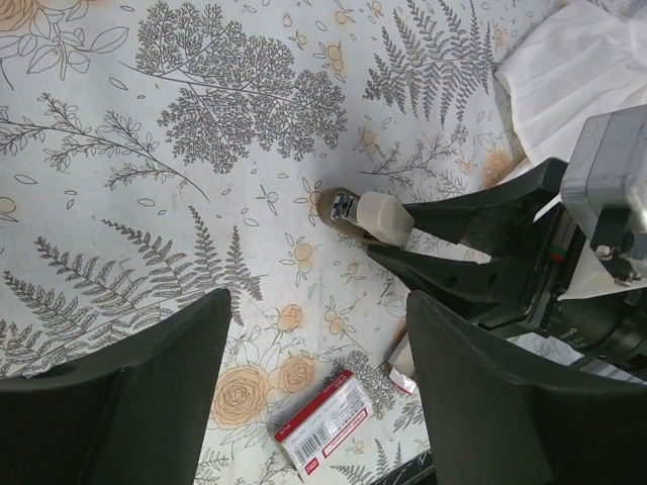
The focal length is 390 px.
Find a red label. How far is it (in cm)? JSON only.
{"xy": [347, 374], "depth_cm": 27.7}
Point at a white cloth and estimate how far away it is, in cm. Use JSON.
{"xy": [578, 70], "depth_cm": 35.2}
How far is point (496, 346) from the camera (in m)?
0.091
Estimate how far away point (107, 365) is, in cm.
7.8
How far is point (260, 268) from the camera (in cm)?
24.3
